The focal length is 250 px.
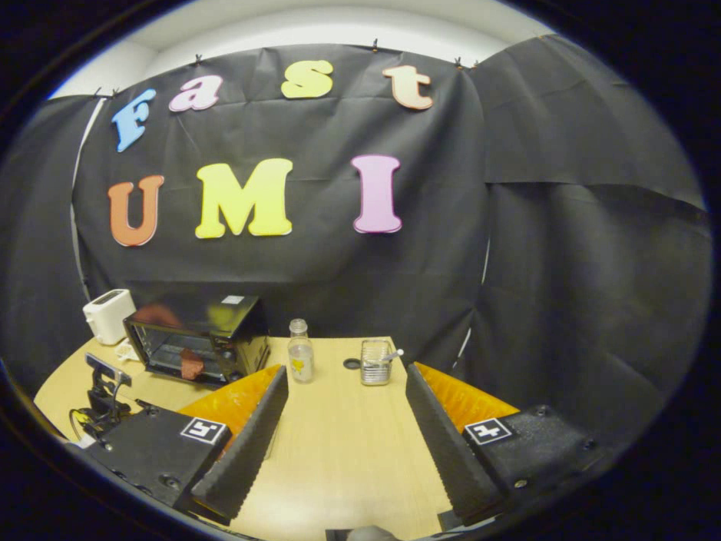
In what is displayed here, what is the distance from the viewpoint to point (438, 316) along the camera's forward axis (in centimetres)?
91.1

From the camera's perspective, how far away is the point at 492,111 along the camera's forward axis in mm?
659

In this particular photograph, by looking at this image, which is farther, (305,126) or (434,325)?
(434,325)

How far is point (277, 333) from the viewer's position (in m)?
0.836

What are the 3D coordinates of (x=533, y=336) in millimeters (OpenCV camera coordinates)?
(540, 227, 597)

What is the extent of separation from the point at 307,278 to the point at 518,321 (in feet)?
2.398

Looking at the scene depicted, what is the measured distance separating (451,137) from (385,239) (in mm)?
531

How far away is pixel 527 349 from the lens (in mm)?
612

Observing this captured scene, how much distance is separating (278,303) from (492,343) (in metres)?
0.799

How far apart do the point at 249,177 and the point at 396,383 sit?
32.92 inches

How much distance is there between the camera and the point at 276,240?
2.525ft

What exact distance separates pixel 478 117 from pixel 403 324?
1.012m

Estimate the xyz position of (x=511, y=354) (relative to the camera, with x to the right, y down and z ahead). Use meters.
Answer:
(0.521, 0.318, 0.675)

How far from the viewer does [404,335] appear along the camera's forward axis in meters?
0.912

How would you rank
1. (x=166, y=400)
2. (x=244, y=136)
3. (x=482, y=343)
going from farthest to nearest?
1. (x=482, y=343)
2. (x=244, y=136)
3. (x=166, y=400)

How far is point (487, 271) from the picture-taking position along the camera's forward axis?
2.775 ft

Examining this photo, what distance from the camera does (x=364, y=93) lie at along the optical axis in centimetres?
68.8

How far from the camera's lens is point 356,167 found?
0.753m

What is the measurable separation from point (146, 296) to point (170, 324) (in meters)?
0.494

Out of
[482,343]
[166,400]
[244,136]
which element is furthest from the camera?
[482,343]

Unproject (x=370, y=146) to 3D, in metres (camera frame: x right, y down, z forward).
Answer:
(0.042, -0.483, 0.746)

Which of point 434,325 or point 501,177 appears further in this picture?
point 434,325

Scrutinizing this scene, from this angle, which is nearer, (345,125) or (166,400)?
(166,400)
